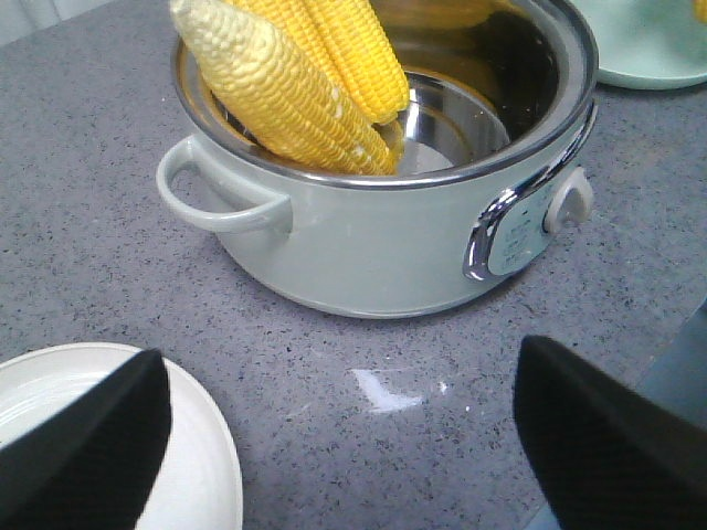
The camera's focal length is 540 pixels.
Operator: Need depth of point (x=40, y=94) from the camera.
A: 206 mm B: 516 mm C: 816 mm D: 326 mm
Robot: B
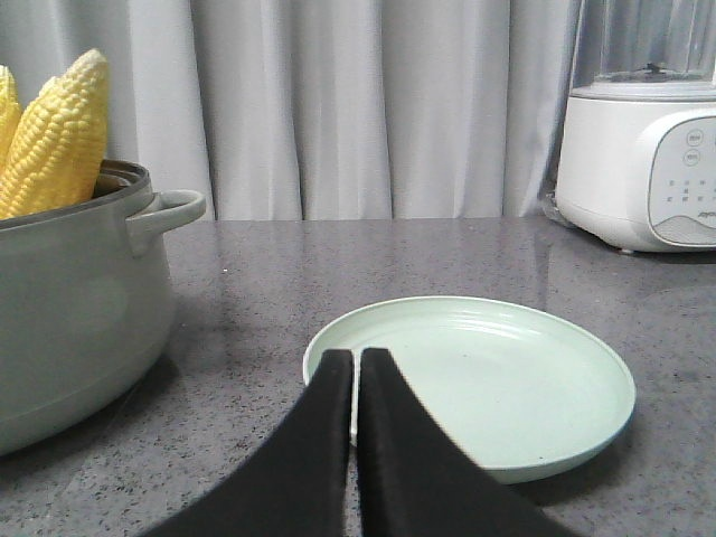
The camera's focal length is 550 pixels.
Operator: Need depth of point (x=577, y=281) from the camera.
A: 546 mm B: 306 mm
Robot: A
